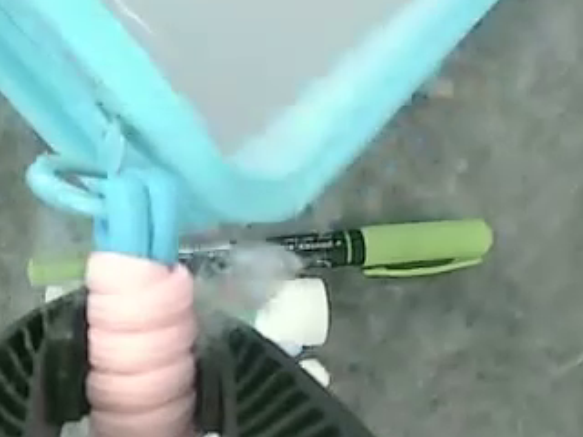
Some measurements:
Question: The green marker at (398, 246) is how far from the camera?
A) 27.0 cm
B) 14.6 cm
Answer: A

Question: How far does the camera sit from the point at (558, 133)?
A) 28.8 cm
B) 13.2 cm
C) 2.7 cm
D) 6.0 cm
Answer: A

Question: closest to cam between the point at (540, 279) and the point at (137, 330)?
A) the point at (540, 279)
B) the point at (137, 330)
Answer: B

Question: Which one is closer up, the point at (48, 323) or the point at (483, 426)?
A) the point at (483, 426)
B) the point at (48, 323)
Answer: B

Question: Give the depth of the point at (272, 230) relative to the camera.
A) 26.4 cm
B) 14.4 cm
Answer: A

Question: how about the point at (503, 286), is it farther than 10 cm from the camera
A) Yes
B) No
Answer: A

